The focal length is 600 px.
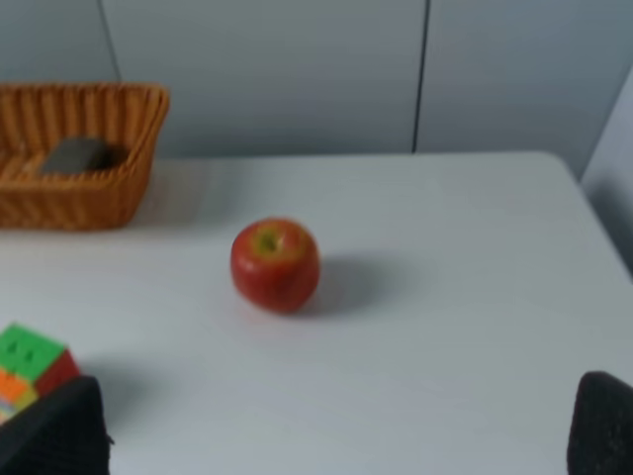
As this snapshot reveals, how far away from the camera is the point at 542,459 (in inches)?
16.99

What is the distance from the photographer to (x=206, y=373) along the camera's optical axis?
19.00 inches

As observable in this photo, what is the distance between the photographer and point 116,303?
540 mm

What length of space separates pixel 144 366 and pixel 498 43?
1.718 ft

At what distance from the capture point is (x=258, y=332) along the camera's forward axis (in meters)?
0.513

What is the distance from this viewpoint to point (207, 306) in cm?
53.7

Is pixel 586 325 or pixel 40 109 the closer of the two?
pixel 586 325

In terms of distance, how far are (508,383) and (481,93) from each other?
1.308 ft

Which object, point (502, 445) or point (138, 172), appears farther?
point (138, 172)

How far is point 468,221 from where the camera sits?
629 millimetres

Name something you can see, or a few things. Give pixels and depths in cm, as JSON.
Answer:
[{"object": "red apple", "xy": [274, 264], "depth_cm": 48.5}, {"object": "wicker basket", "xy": [75, 153], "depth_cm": 66.2}]

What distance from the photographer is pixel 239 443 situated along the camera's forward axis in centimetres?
43.7

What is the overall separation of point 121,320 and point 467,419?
0.978 ft

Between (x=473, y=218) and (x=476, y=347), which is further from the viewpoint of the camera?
(x=473, y=218)

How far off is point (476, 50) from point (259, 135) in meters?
0.288

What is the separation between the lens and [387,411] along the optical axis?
0.459 m

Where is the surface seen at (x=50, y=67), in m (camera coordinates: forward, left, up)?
(0.738, 0.325, 0.207)

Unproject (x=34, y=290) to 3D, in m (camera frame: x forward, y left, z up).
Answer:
(0.553, 0.259, -0.047)
